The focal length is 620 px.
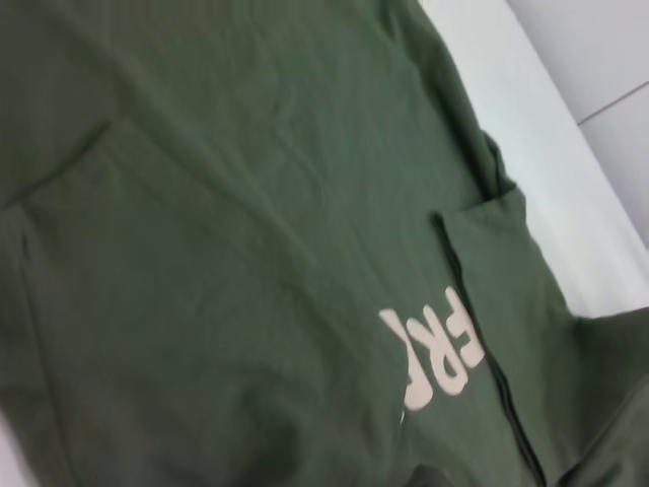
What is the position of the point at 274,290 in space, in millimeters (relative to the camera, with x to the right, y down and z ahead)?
(-19, 19, 272)

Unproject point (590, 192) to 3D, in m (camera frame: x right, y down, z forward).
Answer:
(0.322, -0.066, 0.736)

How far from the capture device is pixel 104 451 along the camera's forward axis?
0.637ft

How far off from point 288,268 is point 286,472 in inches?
3.55

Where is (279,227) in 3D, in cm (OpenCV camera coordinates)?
(-1.9, -1.0, 29.7)

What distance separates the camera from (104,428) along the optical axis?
0.645 feet

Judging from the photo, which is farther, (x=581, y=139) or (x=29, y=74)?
(x=581, y=139)

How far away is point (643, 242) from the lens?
0.833 meters

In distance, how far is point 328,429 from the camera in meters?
0.256

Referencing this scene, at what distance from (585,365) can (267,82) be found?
1.022 feet

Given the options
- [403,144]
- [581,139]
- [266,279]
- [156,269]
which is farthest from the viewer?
[581,139]

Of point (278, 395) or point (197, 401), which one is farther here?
point (278, 395)

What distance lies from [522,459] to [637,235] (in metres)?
0.537

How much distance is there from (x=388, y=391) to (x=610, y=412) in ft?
0.749

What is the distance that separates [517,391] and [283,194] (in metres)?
0.200

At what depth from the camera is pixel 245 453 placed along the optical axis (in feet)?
0.735

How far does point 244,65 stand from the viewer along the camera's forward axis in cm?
34.5

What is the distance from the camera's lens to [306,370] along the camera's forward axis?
0.261m

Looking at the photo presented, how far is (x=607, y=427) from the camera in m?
0.439

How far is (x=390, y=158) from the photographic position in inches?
16.42

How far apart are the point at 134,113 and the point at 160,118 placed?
0.043ft

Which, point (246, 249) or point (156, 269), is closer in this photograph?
point (156, 269)

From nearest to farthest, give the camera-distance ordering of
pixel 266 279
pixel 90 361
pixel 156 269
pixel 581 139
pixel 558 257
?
pixel 90 361, pixel 156 269, pixel 266 279, pixel 558 257, pixel 581 139
